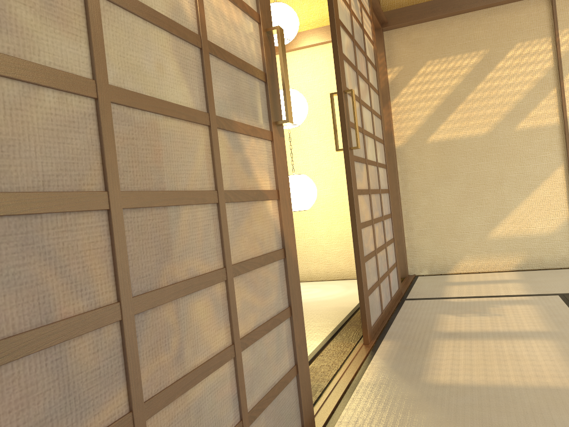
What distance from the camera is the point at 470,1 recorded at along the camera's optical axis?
4.12 metres

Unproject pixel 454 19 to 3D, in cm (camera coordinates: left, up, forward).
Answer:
(-147, 168, 426)

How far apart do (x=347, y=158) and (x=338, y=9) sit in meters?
0.82

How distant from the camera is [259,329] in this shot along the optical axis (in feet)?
4.23

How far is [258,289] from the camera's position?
4.33ft

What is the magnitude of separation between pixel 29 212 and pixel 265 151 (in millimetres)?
874

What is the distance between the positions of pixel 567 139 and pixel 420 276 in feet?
5.34

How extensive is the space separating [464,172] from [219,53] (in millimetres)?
3524

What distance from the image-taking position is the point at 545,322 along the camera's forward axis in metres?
2.52

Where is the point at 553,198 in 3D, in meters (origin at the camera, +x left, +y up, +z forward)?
(-2.22, 0.13, 4.06)

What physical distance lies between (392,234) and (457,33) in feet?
6.45

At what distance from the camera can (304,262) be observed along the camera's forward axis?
4817mm

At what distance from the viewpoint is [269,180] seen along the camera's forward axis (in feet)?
4.82

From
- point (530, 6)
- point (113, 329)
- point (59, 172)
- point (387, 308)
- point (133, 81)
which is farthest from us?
point (530, 6)

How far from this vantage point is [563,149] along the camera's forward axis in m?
4.02

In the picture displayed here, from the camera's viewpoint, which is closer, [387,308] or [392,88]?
[387,308]

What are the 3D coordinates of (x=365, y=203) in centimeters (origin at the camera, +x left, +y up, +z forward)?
(-46, 6, 279)

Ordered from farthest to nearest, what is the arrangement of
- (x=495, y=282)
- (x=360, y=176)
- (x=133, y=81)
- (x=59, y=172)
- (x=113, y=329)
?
(x=495, y=282) > (x=360, y=176) > (x=133, y=81) > (x=113, y=329) > (x=59, y=172)

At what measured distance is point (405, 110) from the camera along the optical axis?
4.44m

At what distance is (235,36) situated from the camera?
134 cm

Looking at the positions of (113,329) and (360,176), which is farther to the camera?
(360,176)

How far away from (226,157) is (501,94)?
12.0 ft
